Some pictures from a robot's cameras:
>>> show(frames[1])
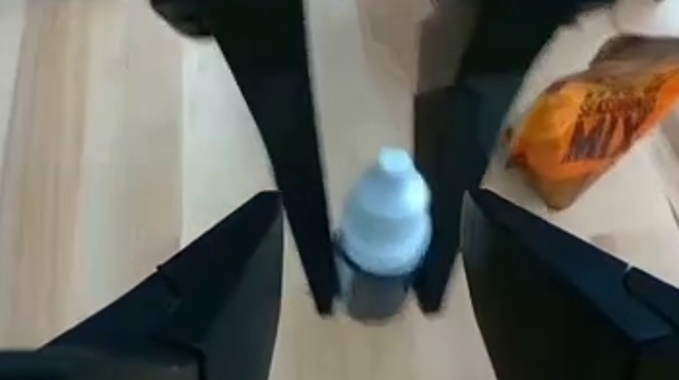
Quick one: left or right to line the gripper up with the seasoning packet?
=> Right.
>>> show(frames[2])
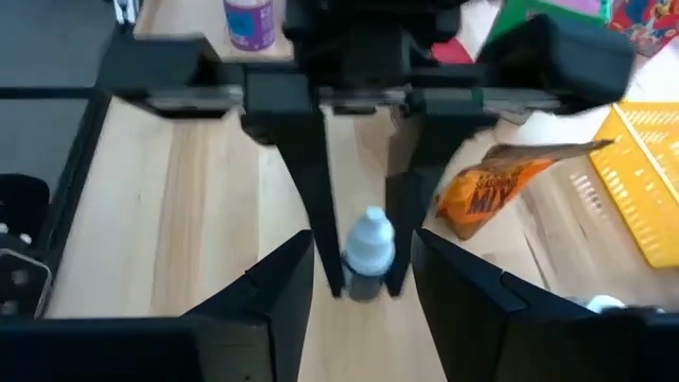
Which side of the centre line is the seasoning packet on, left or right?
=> Right.
